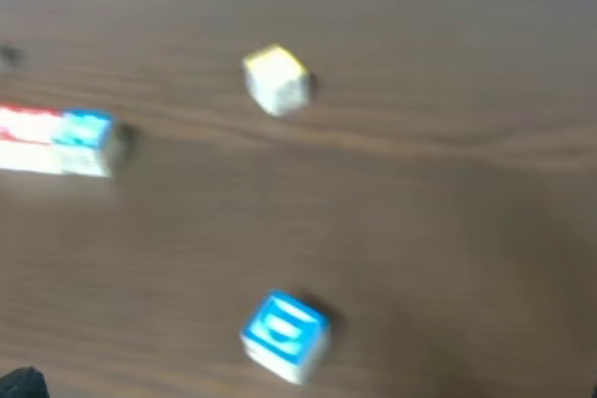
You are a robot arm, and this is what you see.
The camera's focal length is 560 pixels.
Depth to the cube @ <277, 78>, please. approx. 37.8 centimeters
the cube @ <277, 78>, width approx. 4.3 centimeters
